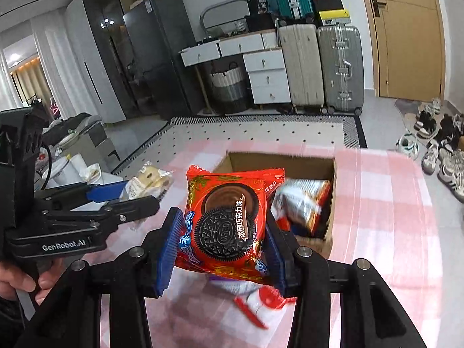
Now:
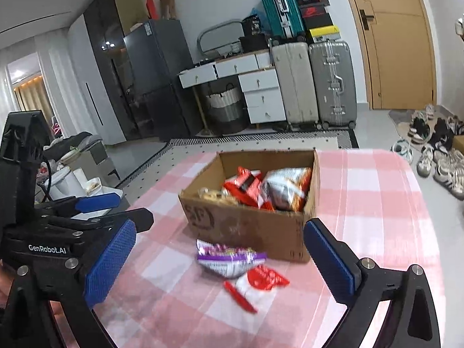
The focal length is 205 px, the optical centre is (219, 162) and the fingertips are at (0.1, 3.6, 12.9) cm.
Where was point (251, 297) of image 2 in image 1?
[262, 315]
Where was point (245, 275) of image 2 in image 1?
[257, 292]
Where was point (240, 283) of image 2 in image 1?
[251, 300]
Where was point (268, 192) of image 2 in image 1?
[282, 204]
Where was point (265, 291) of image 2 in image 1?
[276, 309]
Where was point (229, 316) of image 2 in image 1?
[240, 330]
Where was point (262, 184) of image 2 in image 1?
[277, 195]
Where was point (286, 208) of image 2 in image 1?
[302, 225]
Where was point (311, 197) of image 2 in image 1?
[331, 217]
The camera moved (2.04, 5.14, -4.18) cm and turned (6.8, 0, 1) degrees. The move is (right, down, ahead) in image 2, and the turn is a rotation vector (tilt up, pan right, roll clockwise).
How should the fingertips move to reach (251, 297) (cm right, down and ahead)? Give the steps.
In image 1: (262, 315)
Lens distortion: too large to triangulate
Depth ≈ 24.2 cm
Right of the camera ≈ 4.6 cm
Down from the camera ≈ 19.1 cm
From the fingertips = (right, down, depth) - fingertips = (4.6, 19.1, 24.2) - (0.1, 3.6, 12.9) = (4.5, 15.5, 11.3) cm
Would closing now pinch that exact spot? no
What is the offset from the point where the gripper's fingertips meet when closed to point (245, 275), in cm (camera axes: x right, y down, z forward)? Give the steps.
In image 1: (257, 292)
Lens distortion: too large to triangulate
Depth ≈ 27.8 cm
Right of the camera ≈ 4.1 cm
Down from the camera ≈ 17.2 cm
From the fingertips = (right, down, depth) - fingertips = (4.1, 17.2, 27.8) - (0.1, 3.6, 12.9) = (4.0, 13.6, 14.9) cm
Would closing now pinch that exact spot? no
